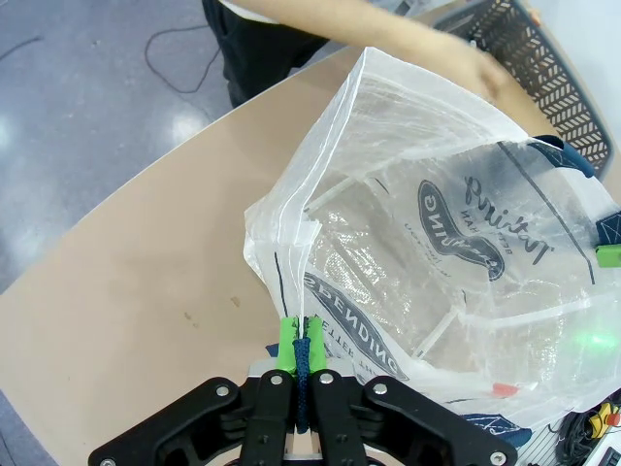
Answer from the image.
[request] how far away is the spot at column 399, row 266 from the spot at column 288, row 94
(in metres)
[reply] Around 0.252 metres.
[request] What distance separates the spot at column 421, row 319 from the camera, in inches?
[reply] Depth: 15.6 inches.
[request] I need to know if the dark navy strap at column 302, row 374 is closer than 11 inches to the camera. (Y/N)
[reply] Y
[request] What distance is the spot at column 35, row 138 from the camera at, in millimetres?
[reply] 1119 millimetres from the camera.
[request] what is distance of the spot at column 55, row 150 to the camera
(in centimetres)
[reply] It's 113.6 centimetres away.
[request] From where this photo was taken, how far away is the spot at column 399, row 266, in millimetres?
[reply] 401 millimetres or so.
